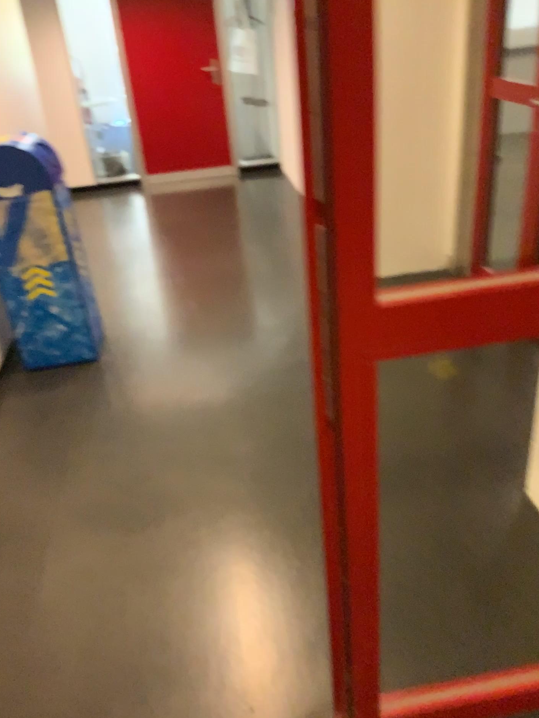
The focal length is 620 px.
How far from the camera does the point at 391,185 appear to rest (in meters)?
3.48

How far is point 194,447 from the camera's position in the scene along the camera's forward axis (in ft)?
8.04

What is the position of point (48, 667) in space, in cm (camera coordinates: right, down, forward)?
(-59, 82, 165)

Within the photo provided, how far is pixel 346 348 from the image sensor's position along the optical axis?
0.93 meters

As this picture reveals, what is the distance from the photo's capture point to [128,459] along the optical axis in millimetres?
2420

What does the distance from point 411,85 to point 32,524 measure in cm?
285

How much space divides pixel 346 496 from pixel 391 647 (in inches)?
30.0

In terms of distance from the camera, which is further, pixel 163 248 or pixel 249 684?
pixel 163 248

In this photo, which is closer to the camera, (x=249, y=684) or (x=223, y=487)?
(x=249, y=684)

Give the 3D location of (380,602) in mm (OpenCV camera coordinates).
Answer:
(315, 690, 1762)

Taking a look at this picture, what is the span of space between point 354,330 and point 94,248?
158 inches

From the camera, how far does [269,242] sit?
4.64 m

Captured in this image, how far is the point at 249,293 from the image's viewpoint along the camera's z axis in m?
3.74

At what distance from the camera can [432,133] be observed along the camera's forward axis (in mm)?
3420

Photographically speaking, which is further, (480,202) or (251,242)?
(251,242)

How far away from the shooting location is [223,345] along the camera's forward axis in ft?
10.4

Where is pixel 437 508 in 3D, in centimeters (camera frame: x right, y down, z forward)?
(56, 50, 208)

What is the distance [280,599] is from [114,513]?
70cm

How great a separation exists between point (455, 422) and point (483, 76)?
68.3 inches

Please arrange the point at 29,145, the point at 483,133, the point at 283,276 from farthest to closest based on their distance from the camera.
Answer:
the point at 283,276, the point at 483,133, the point at 29,145

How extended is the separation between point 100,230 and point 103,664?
3.91 meters

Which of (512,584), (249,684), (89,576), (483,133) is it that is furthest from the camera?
(483,133)

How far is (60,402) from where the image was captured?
2.84 meters
